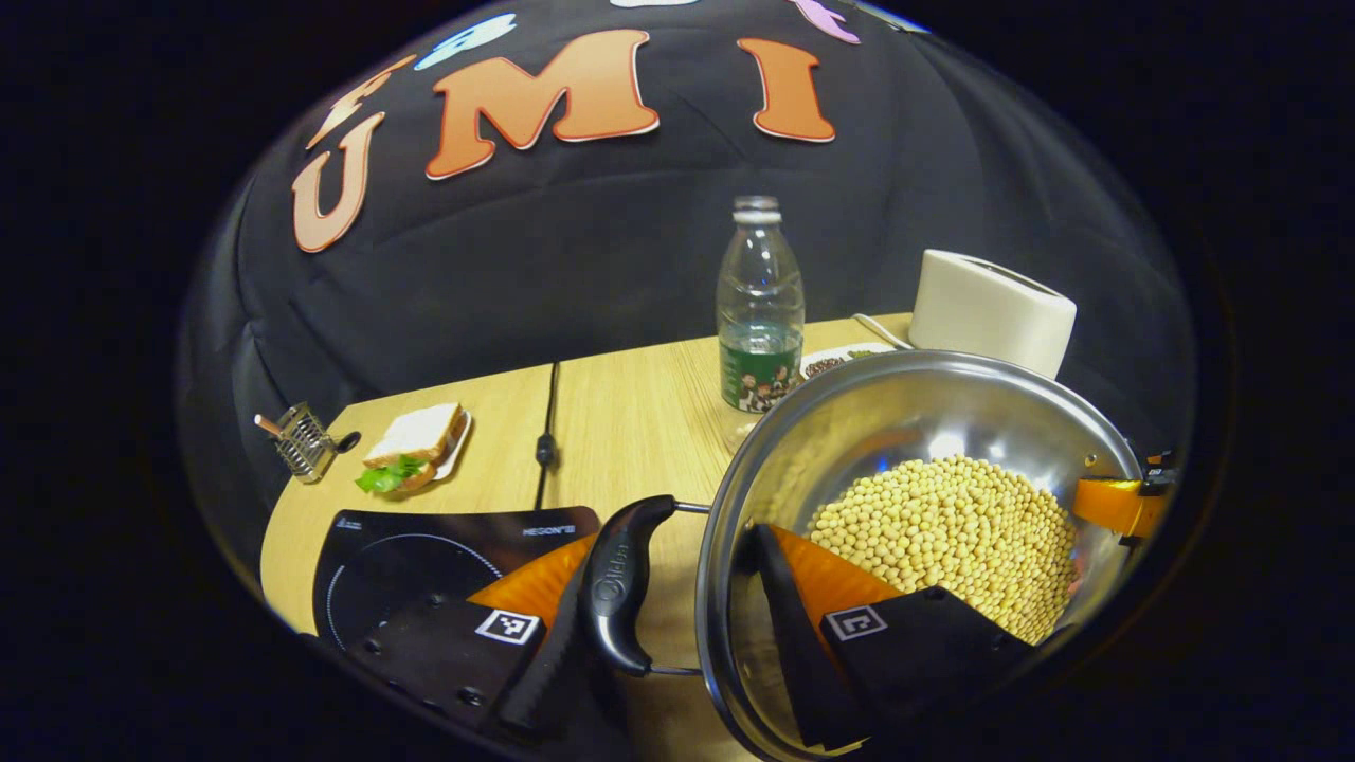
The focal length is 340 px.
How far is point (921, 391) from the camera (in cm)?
16.8
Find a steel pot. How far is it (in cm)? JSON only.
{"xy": [933, 401], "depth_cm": 17.0}
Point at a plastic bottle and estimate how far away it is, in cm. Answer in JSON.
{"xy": [759, 318], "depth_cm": 20.3}
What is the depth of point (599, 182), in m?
0.360
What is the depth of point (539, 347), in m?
0.513
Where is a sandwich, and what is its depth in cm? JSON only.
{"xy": [418, 446], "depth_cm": 26.0}
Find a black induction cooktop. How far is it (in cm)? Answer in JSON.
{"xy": [423, 560], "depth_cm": 14.6}
